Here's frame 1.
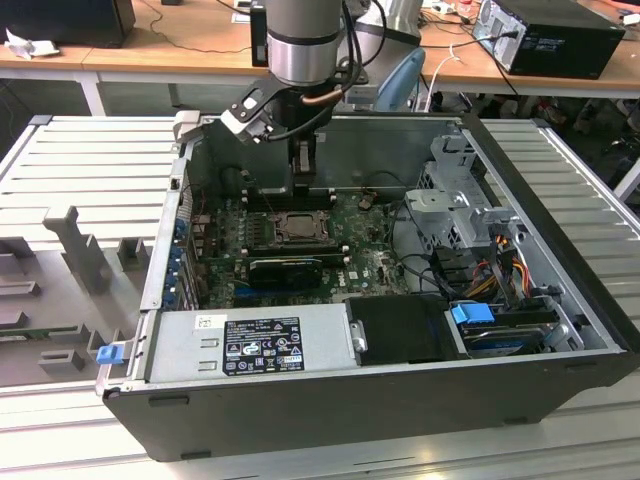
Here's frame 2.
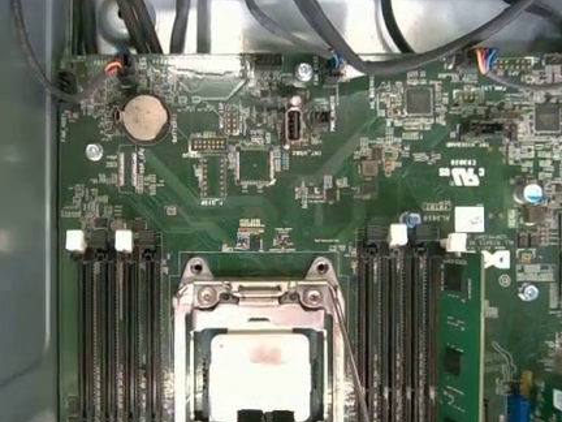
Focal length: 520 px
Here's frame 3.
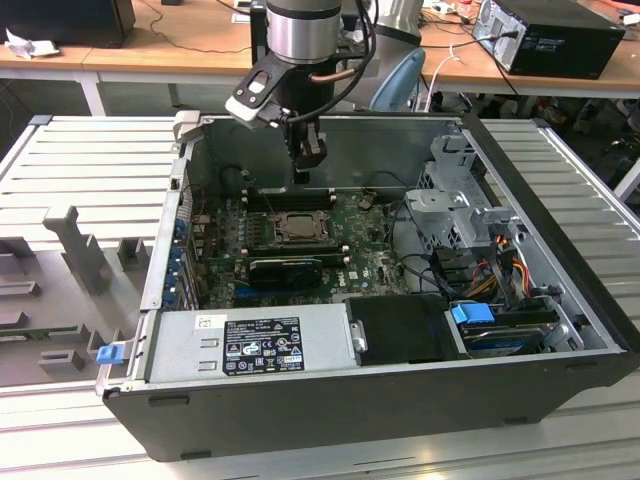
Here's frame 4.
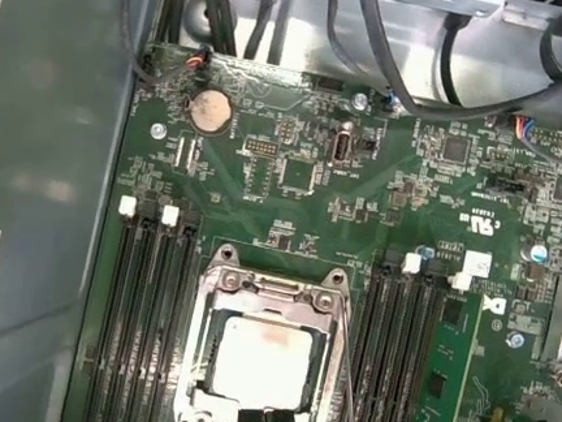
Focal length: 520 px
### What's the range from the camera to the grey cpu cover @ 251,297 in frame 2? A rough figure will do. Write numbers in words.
twenty-two centimetres

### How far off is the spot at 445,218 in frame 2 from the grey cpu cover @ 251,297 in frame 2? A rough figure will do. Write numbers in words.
nine centimetres

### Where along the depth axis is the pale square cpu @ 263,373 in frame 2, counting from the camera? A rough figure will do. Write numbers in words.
twenty-two centimetres

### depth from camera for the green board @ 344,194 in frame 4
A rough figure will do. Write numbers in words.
twenty-six centimetres

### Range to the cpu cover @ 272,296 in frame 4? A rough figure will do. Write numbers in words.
twenty-five centimetres

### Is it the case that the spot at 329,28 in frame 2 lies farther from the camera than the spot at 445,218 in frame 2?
no

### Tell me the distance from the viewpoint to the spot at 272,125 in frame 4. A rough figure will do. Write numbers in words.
twenty-six centimetres

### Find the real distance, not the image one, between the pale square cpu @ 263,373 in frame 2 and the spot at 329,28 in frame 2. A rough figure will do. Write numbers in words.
fourteen centimetres

